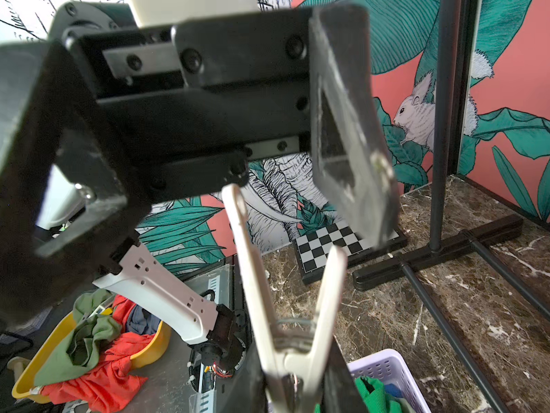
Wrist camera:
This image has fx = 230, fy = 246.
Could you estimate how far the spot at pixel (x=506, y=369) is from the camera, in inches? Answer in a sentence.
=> Relative to the camera, the spot at pixel (x=506, y=369) sits at a depth of 13.5 inches.
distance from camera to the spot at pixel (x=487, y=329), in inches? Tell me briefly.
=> The depth of the spot at pixel (x=487, y=329) is 15.2 inches.
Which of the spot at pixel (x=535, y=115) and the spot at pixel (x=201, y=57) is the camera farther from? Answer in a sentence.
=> Of the spot at pixel (x=535, y=115) and the spot at pixel (x=201, y=57), the more distant from the viewpoint is the spot at pixel (x=535, y=115).
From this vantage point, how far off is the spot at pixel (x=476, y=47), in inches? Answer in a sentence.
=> Relative to the camera, the spot at pixel (x=476, y=47) sits at a depth of 21.0 inches.
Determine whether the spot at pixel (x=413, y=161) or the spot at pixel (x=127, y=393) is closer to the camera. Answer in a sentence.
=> Comparing the spot at pixel (x=413, y=161) and the spot at pixel (x=127, y=393), the smaller distance from the camera belongs to the spot at pixel (x=127, y=393).
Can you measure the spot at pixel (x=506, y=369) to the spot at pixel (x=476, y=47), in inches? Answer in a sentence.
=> The vector from the spot at pixel (x=506, y=369) to the spot at pixel (x=476, y=47) has a length of 25.2 inches.
